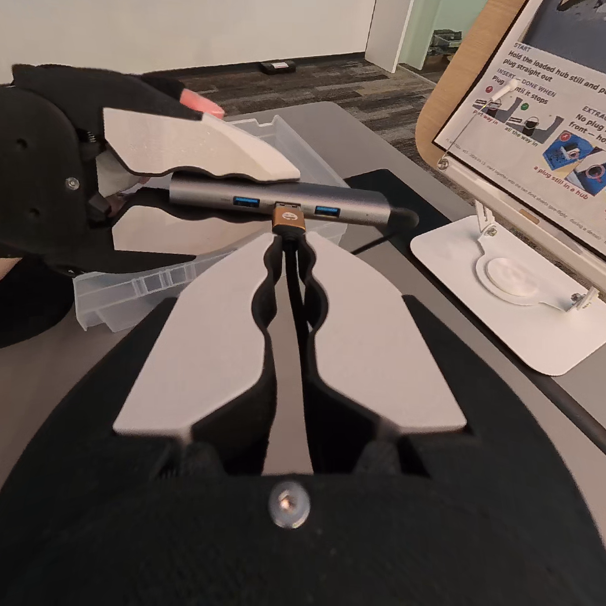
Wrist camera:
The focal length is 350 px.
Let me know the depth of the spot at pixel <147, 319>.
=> 88 mm
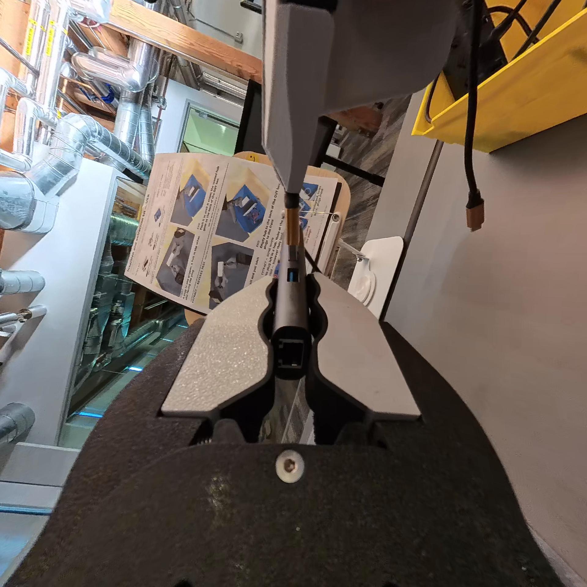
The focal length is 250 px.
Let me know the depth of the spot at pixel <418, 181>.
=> 446 mm
